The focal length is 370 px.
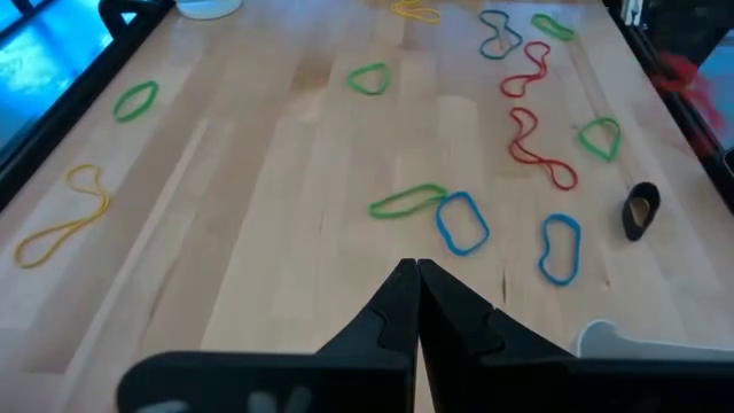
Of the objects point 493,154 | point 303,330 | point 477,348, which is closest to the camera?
point 477,348

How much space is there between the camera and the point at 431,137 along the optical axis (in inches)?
16.47

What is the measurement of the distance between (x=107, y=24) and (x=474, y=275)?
64.2 cm

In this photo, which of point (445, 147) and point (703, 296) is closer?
point (703, 296)

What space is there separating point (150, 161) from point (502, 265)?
0.374 m

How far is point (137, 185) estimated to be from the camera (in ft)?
1.240

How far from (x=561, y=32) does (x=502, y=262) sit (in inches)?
16.63

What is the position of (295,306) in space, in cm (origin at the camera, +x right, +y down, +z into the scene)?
(-6.1, 7.8, 30.0)

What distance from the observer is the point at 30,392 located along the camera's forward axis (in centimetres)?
26.3

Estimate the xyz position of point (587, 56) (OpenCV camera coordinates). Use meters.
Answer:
(0.304, -0.215, 0.514)

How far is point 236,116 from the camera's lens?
440 millimetres

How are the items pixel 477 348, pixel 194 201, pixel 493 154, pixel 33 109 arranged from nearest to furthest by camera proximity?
pixel 477 348
pixel 194 201
pixel 493 154
pixel 33 109

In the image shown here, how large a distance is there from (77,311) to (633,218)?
483mm

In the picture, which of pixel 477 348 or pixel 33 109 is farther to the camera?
pixel 33 109

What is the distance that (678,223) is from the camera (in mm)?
348

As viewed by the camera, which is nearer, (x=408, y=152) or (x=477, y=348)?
(x=477, y=348)

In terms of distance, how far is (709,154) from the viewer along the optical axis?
1.297ft

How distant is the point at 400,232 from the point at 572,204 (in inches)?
6.80

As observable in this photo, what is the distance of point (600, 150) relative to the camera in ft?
1.328

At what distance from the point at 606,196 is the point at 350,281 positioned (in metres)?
0.267

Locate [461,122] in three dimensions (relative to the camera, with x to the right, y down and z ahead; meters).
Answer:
(0.107, -0.103, 0.433)

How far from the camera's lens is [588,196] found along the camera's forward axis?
1.203ft

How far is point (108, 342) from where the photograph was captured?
284mm
